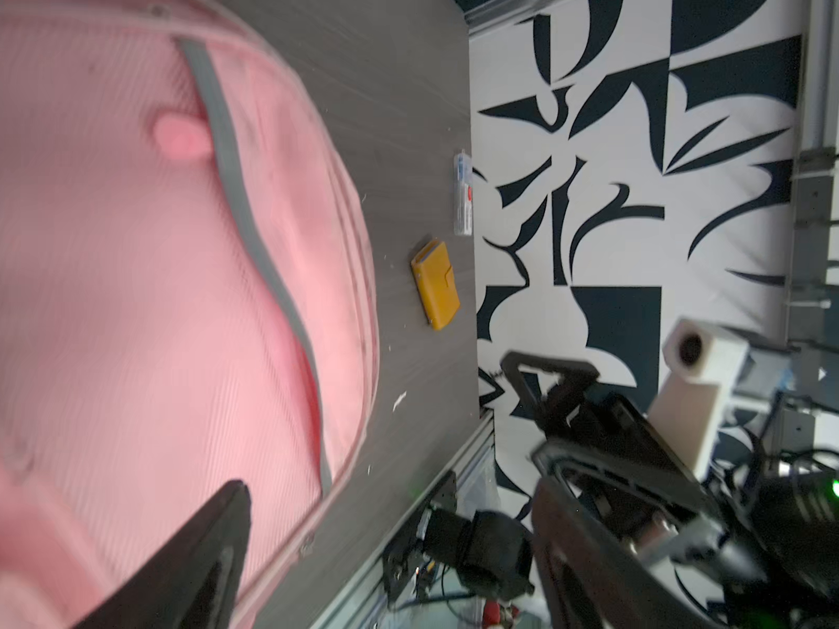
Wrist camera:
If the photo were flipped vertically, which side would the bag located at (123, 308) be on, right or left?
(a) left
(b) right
a
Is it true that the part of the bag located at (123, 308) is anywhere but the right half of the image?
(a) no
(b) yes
b
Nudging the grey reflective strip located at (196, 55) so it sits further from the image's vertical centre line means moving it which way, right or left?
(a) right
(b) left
b
